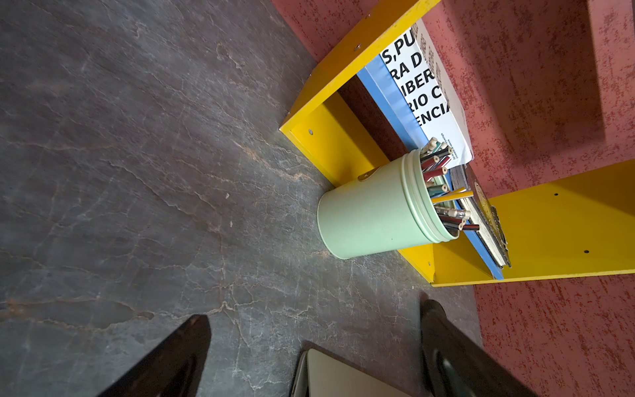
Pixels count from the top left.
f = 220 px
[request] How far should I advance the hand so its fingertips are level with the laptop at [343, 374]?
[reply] 8.7 cm
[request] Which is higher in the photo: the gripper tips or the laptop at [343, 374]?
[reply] The gripper tips
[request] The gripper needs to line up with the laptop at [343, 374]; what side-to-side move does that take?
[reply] 3.4 cm to the right
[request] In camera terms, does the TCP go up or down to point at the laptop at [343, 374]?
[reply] Down
